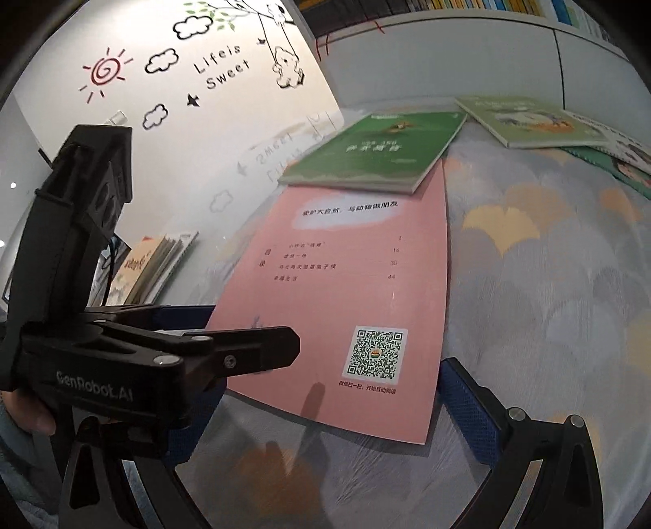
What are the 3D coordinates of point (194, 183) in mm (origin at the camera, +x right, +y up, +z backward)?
(-781, 600, -1221)

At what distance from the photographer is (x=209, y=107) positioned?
1115 mm

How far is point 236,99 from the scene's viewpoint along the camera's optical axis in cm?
122.5

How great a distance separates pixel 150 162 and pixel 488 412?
1528 mm

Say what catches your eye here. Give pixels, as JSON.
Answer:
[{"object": "pink book", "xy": [346, 293]}, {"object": "white bookshelf", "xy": [448, 53]}, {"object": "green book", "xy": [374, 151]}]

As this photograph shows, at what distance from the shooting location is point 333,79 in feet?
1.27

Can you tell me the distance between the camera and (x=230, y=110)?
1.23 meters

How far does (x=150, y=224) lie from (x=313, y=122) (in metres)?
1.14

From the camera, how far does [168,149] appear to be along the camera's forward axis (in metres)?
1.03

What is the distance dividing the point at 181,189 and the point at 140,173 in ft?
0.90

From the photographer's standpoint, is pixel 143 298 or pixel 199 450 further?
pixel 143 298

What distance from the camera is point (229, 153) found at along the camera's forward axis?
4.389 ft

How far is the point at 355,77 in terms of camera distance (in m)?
0.36

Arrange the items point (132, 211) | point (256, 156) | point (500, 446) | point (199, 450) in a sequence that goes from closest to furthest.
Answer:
1. point (500, 446)
2. point (199, 450)
3. point (256, 156)
4. point (132, 211)

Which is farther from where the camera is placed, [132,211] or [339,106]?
[132,211]

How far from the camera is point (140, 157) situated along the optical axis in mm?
914

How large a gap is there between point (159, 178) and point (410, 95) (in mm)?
1302

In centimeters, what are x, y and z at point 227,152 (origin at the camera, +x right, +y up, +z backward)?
(-63.6, 84.4, -132.8)
